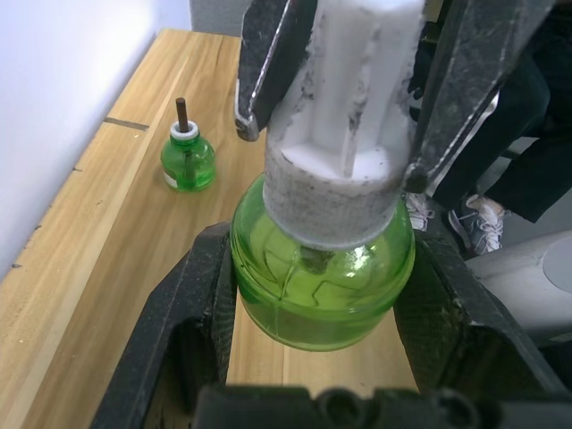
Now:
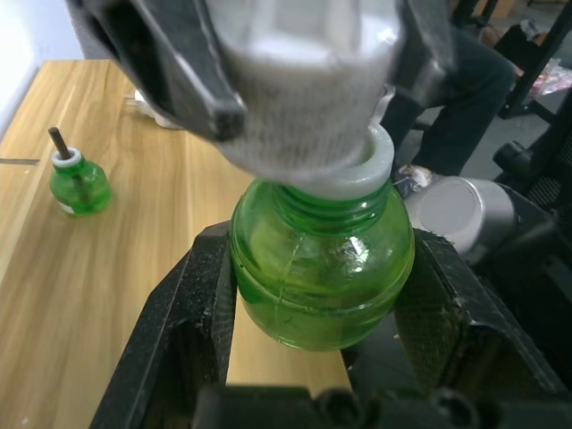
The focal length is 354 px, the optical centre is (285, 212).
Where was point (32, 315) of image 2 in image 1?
[128, 286]
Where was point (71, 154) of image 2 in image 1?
[190, 128]
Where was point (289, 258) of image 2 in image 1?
moved
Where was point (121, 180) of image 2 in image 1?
[225, 162]
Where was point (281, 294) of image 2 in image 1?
moved
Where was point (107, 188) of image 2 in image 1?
[212, 168]
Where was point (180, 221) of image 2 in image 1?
hidden
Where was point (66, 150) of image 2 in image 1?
[186, 123]
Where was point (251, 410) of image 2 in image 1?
on the gripper
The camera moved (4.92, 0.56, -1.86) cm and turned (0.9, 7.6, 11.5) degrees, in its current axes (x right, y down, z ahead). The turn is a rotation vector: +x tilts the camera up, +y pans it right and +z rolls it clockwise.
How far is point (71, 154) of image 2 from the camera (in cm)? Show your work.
Match in image 1: (190, 128)
Lens distortion: small
Without the rotation = (190, 128) rotated by (-0.9, -7.6, -11.5) degrees = (123, 156)
Shift in x = 123 − 71 = 52 px
Pixels from centre = 123 − 285 = -162 px
Depth = (focal length × move right − pixels from centre × move ahead) / shift = (354 × 4.92 − (-162) × (-1.86)) / 52 = (1741.68 − 301.32) / 52 = 1440.36 / 52 = 27.7 cm
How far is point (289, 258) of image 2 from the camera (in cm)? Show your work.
Match in image 1: it moved, so can't triangulate
Estimated depth ≈ 6.9 cm
